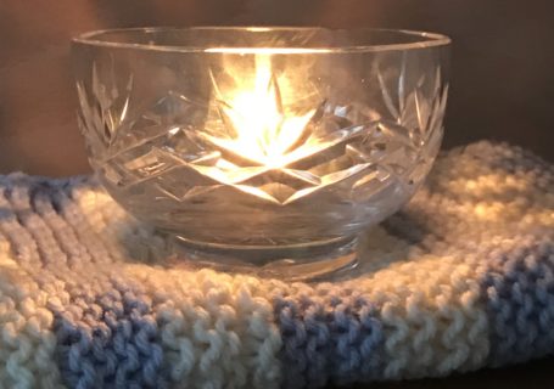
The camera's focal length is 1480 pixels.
For the log: distance between pixel 270,192 and the cut glass bowl rim located at 291,49? A rough figure will do.
4 cm.
Can you measure pixel 267,162 to the glass bowl base located at 272,257? A rough figure will do.
3 cm.
What's the range from the camera to the cut glass bowl rim? A rough figure will do.
42 cm.
i need the depth for the glass bowl base
A rough figure will do.
43 cm.
